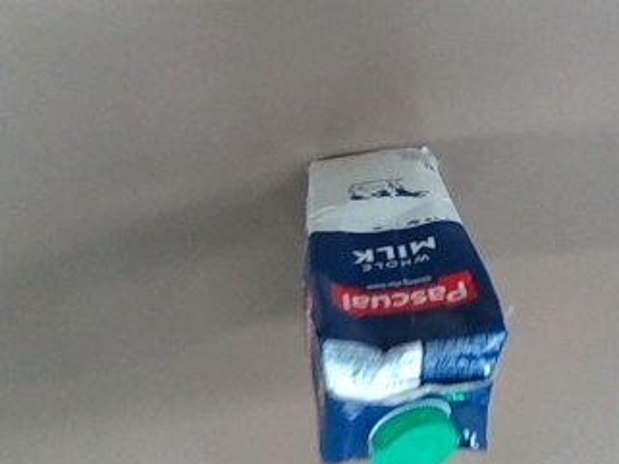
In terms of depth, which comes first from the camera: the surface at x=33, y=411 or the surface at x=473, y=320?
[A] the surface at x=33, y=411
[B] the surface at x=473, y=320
B
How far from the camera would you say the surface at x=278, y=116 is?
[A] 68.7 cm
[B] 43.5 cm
B
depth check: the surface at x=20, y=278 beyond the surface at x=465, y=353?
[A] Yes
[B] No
A
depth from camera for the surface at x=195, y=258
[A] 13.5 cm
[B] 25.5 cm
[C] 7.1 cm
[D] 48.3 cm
D
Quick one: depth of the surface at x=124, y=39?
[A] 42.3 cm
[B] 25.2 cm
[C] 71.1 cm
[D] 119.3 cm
A
